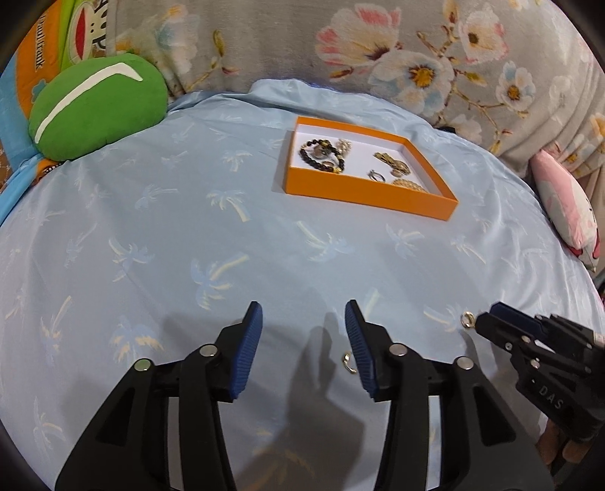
* **the spot at (480,345) observed depth:** 0.136m
* **distance between the spot at (275,82) and the spot at (480,345):** 0.549m
* **depth reading for the spot at (172,77):** 0.394m
* **shallower of the spot at (255,182) and the spot at (366,270):** the spot at (366,270)
* **farther-by the spot at (197,82) vs the spot at (139,357):** 0.319m
* **lens-to-spot at (275,82) distance:** 0.407m
